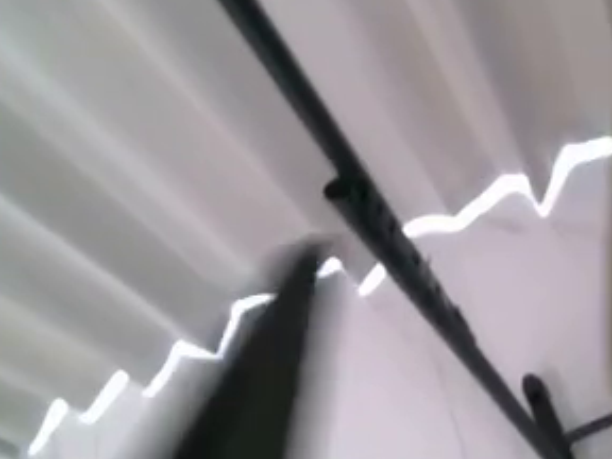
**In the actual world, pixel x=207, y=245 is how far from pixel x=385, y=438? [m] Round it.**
About 0.5 metres

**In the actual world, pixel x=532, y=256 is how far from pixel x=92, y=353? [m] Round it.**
About 0.9 metres

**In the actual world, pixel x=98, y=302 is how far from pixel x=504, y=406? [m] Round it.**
About 1.0 metres

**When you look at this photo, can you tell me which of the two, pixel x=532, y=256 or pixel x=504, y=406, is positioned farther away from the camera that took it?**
Pixel x=532, y=256

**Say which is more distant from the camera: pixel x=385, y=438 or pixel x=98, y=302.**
Pixel x=98, y=302

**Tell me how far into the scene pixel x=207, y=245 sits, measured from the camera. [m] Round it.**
About 1.4 metres

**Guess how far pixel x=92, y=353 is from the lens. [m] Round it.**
About 1.6 metres

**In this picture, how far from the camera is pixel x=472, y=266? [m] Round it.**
About 1.4 metres

